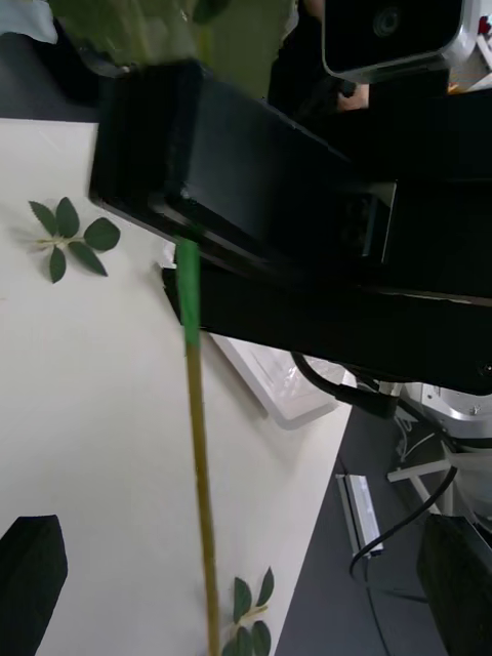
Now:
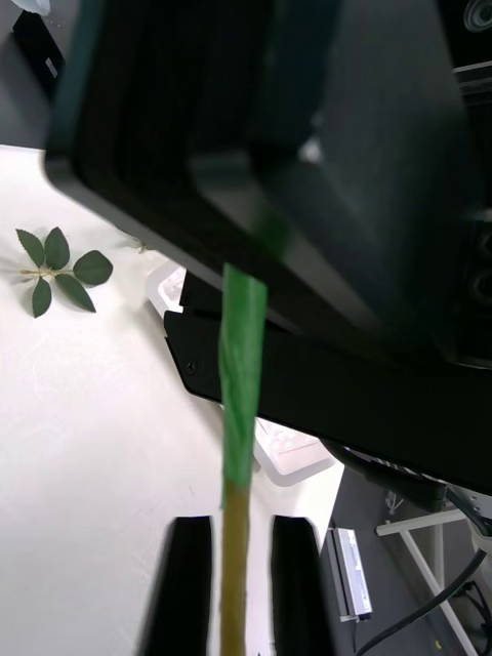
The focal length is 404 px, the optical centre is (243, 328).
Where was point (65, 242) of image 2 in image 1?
[73, 211]
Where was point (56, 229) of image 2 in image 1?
[65, 198]
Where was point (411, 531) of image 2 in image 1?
[421, 476]
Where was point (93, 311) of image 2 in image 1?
[105, 274]
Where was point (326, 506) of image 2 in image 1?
[331, 448]
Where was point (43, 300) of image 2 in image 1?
[59, 267]
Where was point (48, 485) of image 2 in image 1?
[78, 429]
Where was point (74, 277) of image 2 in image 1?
[85, 243]
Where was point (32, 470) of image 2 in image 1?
[63, 417]
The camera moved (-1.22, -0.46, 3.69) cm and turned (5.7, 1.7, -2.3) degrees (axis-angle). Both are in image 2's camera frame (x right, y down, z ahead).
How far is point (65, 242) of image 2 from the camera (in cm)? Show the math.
Same point in image 1: (73, 211)
Lens distortion: small
Without the rotation = (73, 211) rotated by (-5.7, -1.7, 2.3) degrees = (67, 245)
Shift in y = 245 - 242 = 3 px, too small to triangulate
Depth by eye ≈ 48.2 cm
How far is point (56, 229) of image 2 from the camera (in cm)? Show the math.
Same point in image 1: (65, 198)
Lens distortion: small
Without the rotation = (65, 198) rotated by (-5.7, -1.7, 2.3) degrees = (60, 233)
Shift in x = 60 - 56 = 4 px, too small to triangulate
Depth by eye ≈ 47.8 cm
